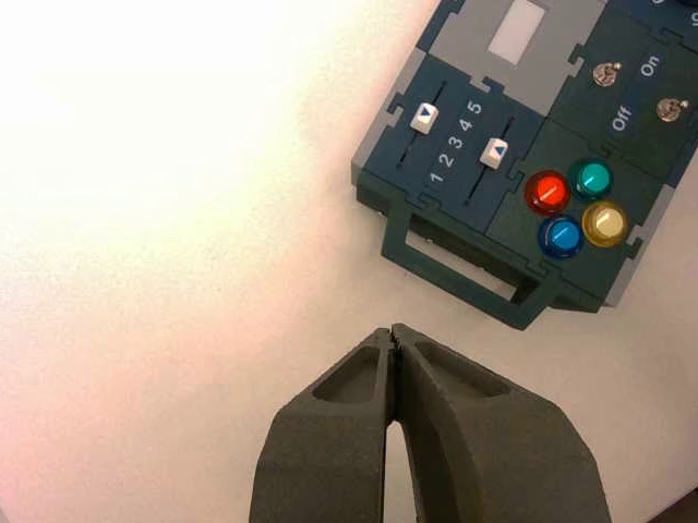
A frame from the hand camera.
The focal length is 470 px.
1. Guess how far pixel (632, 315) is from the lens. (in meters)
Somewhere near 0.417 m.
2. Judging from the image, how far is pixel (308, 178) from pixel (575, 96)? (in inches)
About 8.8 in, straight-line.
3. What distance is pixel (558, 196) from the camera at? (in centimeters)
It's about 32.6 cm away.
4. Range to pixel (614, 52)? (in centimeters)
Close to 34.2 cm.
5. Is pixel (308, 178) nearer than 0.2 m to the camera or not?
No
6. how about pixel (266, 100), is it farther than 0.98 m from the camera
No
